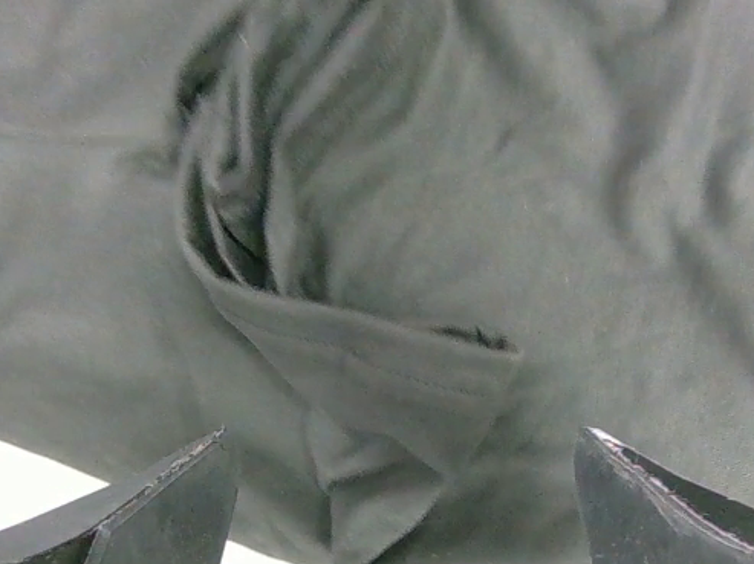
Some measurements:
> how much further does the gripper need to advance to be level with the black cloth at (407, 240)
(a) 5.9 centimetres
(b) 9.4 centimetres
(a) 5.9 centimetres
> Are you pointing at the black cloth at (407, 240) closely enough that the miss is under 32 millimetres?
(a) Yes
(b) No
(a) Yes
